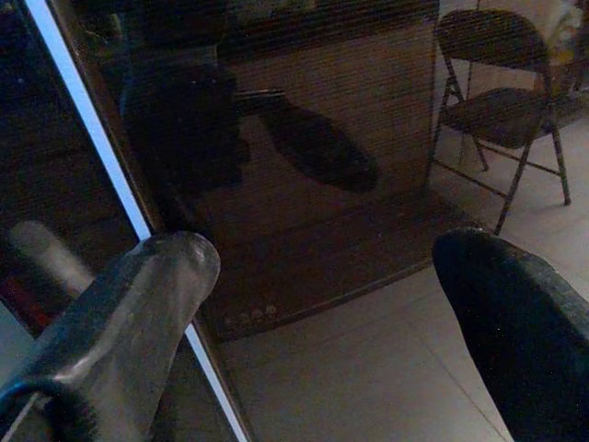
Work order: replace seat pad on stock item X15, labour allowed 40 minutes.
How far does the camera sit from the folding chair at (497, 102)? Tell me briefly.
The folding chair at (497, 102) sits about 5.4 inches away.
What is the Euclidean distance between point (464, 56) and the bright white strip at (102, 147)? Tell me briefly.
That's roughly 4.5 inches.
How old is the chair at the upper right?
The photo can't show how old the chair is.
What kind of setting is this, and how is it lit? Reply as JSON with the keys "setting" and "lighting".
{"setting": "indoors", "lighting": "dim"}
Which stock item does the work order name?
Stock item X15.
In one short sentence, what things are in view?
There is a folding chair, a dark glossy panel, a bright pale strip, a tiled floor and two dark gripper fingers.
